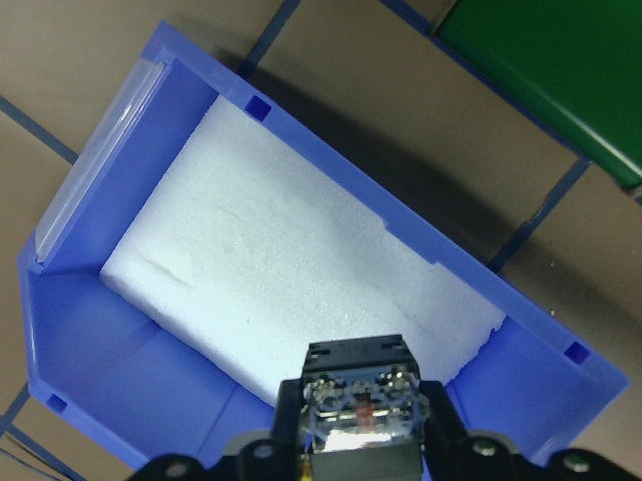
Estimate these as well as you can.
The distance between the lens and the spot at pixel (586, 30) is 275 millimetres.
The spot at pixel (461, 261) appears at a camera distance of 241 millimetres.
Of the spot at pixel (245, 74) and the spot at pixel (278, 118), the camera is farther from the spot at pixel (245, 74).
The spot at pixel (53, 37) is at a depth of 361 millimetres.
